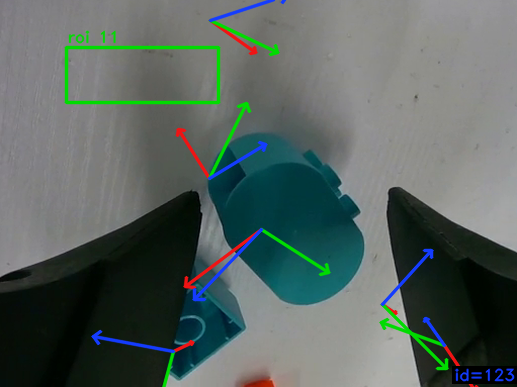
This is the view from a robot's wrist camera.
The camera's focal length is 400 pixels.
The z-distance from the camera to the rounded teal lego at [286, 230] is 13.3 cm.
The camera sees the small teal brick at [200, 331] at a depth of 14.6 cm.
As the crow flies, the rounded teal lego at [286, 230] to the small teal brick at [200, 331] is 5.3 cm.
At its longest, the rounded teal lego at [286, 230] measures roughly 6.8 cm.
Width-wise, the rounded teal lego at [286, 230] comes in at 4.3 cm.
